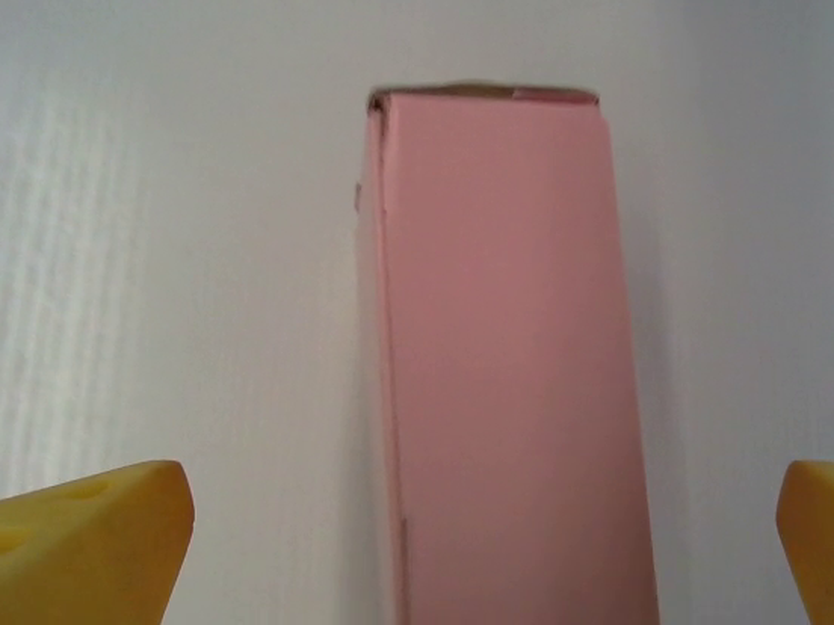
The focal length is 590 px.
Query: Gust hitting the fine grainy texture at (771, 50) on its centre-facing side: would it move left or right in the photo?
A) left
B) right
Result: B)
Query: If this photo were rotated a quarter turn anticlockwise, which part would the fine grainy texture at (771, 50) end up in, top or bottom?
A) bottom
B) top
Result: B)
